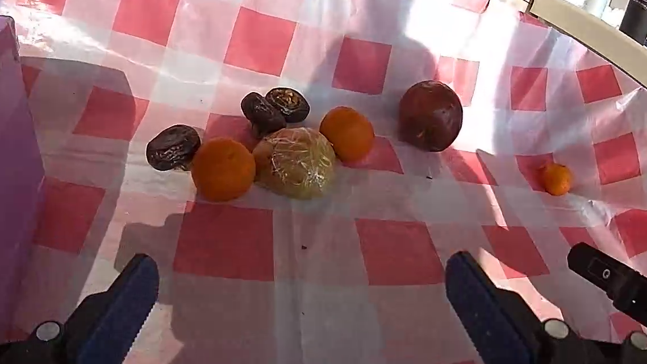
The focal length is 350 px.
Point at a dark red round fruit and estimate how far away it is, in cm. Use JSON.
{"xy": [431, 114], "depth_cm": 30.0}
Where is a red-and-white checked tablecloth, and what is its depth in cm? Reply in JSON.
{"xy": [305, 326], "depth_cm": 16.5}
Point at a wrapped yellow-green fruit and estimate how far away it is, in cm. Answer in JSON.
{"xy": [296, 163], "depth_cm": 23.2}
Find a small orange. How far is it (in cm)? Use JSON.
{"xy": [556, 178], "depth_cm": 31.4}
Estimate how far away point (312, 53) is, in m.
0.32
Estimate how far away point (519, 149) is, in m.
0.36
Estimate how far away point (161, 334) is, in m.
0.14
